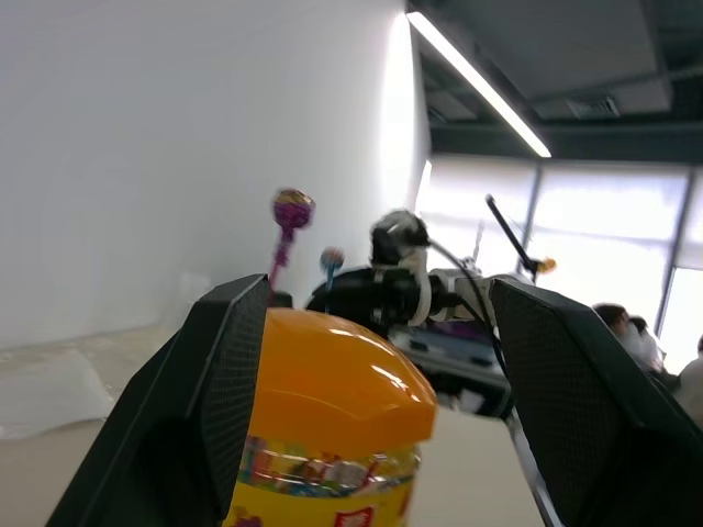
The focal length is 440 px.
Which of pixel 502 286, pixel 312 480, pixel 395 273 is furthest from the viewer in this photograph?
pixel 395 273

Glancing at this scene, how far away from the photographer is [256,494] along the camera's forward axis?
16.0cm

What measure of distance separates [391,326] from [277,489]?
24.5 cm

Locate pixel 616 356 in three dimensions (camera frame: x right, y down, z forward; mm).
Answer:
(40, 14, 65)

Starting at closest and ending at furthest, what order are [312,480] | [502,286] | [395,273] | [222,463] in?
[222,463] → [502,286] → [312,480] → [395,273]

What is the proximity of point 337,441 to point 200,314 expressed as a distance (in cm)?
11.2

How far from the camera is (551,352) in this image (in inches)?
2.90

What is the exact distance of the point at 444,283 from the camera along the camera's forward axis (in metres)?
0.44

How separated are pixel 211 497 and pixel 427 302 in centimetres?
35.8

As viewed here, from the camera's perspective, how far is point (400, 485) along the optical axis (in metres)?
0.19

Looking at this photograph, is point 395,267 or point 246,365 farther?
point 395,267

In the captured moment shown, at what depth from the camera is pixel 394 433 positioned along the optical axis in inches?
7.07

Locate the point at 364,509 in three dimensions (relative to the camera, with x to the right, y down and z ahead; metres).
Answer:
(0.005, 0.096, 0.171)

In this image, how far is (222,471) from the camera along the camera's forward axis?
6.8 cm

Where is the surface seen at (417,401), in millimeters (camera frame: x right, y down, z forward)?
(29, 59, 191)

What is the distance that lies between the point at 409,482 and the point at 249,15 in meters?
0.97

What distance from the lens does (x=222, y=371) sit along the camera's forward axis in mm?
68

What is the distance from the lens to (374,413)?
17.2cm

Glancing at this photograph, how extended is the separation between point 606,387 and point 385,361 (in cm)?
14.4

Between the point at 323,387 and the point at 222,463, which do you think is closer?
the point at 222,463

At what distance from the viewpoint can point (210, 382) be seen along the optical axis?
6.2cm

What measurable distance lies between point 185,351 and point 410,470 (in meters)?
0.16

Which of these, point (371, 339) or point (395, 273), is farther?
point (395, 273)
